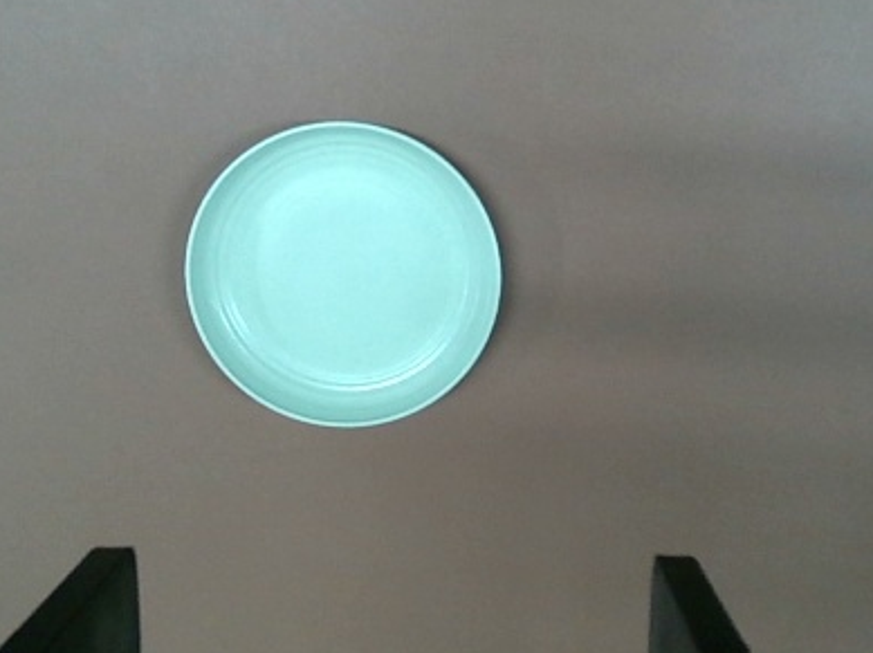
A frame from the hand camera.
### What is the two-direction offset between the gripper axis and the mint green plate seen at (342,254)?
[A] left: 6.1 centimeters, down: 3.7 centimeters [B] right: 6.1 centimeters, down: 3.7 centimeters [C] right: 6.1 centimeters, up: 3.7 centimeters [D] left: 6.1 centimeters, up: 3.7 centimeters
D

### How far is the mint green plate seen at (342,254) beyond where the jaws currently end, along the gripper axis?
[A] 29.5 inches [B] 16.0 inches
B

